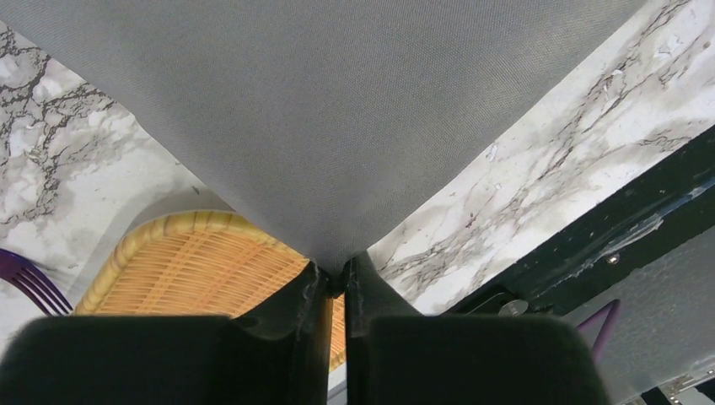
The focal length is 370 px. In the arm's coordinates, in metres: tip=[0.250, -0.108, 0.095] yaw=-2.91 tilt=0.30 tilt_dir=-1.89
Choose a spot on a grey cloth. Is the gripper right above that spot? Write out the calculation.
Grey cloth: pixel (326, 105)
Spot straight below the gripper: (324, 157)
Offset right in the image ≈ -0.001 m
Offset up in the image ≈ 0.051 m
Image right, in the arm's axes = (cos(yaw), sin(yaw)) = (cos(-2.91), sin(-2.91)) = (-0.973, -0.230)
Image up, in the arm's axes = (-sin(yaw), cos(yaw)) = (0.230, -0.973)
Move = offset right × image right + offset up × image up = -0.001 × (-0.973, -0.230) + 0.051 × (0.230, -0.973) = (0.013, -0.049) m
Goal = tip + move = (0.250, -0.108) + (0.013, -0.049) = (0.263, -0.157) m
Distance to move = √(0.013² + (-0.049)²) = 0.051 m
Lined up (within 0.02 m)? 0.051 ≥ 0.02, so no
